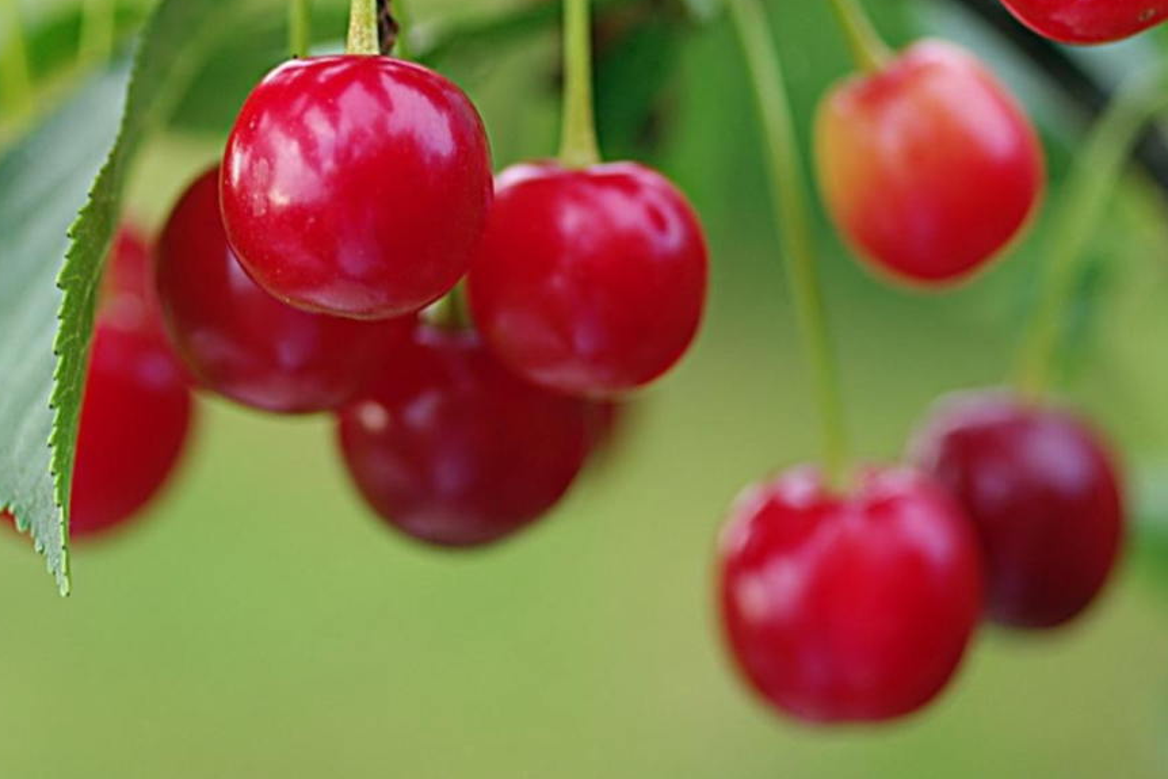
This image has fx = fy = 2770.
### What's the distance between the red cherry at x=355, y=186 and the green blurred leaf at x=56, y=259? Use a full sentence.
The red cherry at x=355, y=186 and the green blurred leaf at x=56, y=259 sit about 4.9 centimetres from each other.

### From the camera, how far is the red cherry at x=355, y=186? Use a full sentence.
The red cherry at x=355, y=186 lies at roughly 17.2 centimetres from the camera.

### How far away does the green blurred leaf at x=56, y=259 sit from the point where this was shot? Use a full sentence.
The green blurred leaf at x=56, y=259 has a depth from the camera of 21.5 centimetres.

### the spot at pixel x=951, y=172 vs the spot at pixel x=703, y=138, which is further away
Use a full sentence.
Between the spot at pixel x=951, y=172 and the spot at pixel x=703, y=138, the object deeper in the scene is the spot at pixel x=703, y=138.

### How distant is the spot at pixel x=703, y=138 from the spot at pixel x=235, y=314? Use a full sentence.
A straight line from the spot at pixel x=235, y=314 to the spot at pixel x=703, y=138 would be 10.1 centimetres long.

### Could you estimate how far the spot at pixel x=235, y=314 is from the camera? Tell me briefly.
The depth of the spot at pixel x=235, y=314 is 20.0 centimetres.

